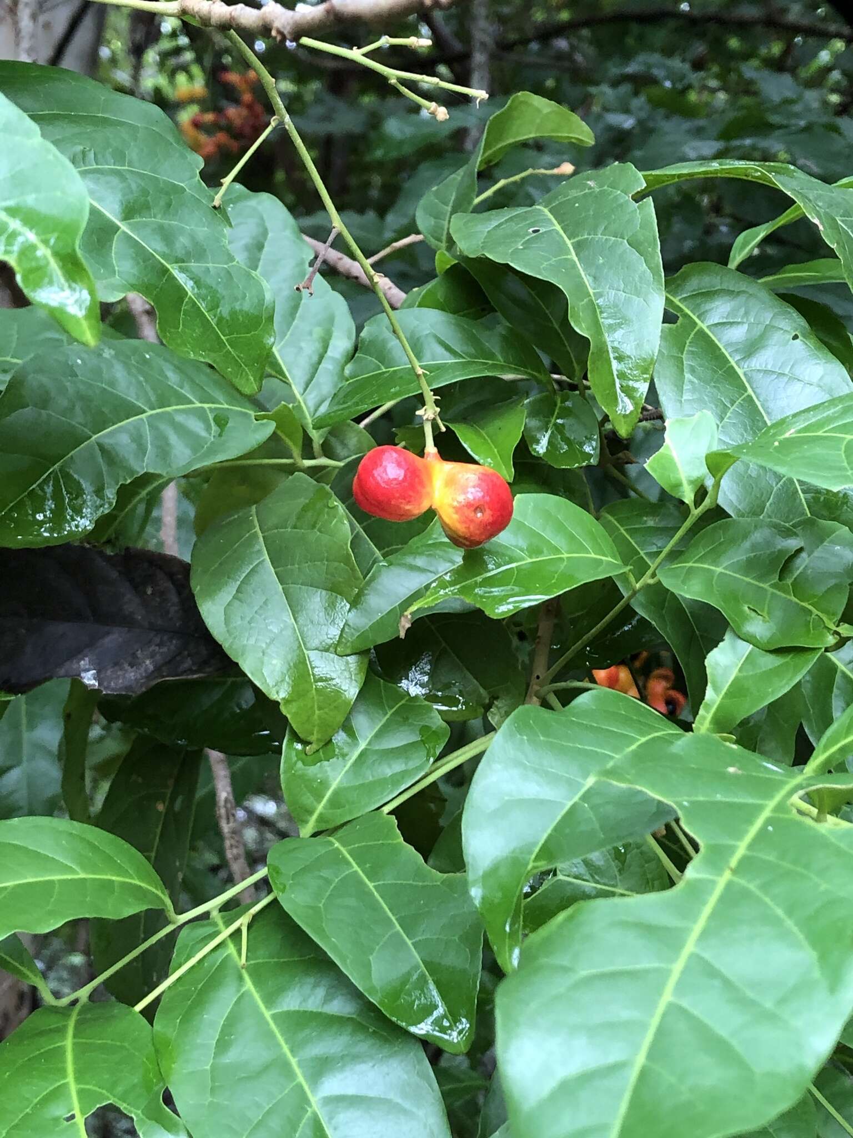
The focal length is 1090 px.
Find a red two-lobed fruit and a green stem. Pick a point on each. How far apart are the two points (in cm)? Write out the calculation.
Red two-lobed fruit: pixel (436, 488), depth ≈ 24.3 cm
Green stem: pixel (335, 213), depth ≈ 25.4 cm
Difference across the image ≈ 6.9 cm
Depth difference = 25.4 - 24.3 = 1.1 cm
Total distance = √(difference across the image² + depth difference²) = √(6.9² + 1.1²) = 7.0 cm
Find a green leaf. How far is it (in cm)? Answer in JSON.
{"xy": [551, 802], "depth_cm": 20.0}
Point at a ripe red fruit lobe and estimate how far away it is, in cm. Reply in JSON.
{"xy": [468, 501], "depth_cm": 23.5}
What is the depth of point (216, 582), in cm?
27.0
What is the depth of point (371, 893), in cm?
23.4
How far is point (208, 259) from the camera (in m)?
0.245
